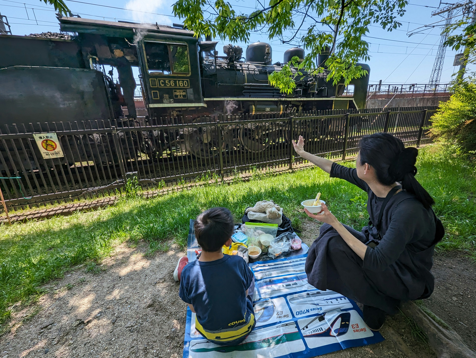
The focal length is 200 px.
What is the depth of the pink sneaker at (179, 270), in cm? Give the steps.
Edge pixels: (186, 256), (175, 281)
True size across the view ≈ 28.7 cm
Size in the image = √((186 - 175)² + (281 - 256)²) = 27 px
Distance = focal length × true size / size in the image = 200 × 28.7 / 27 = 212.6 cm
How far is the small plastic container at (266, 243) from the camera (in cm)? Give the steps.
Edge pixels: (264, 233), (264, 252)
True size across the view ≈ 22.4 cm
Size in the image = 252 - 233 = 19 px
Distance = focal length × true size / size in the image = 200 × 22.4 / 19 = 235.8 cm
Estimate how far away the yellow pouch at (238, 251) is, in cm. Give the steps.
Edge pixels: (222, 247), (248, 257)
True size across the view ≈ 31.1 cm
Size in the image = √((248 - 222)² + (257 - 247)²) = 28 px
Distance = focal length × true size / size in the image = 200 × 31.1 / 28 = 222.1 cm
